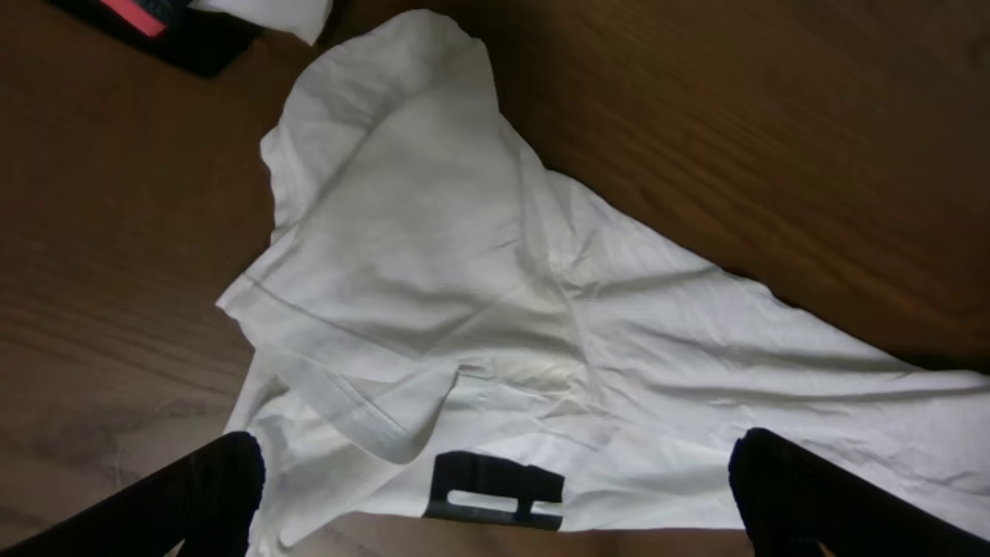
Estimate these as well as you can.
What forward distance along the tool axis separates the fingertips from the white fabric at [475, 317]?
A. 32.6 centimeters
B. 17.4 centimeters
B
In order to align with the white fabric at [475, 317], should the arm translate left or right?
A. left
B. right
A
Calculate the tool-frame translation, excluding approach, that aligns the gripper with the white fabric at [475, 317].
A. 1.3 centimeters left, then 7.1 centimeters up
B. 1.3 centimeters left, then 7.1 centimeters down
B
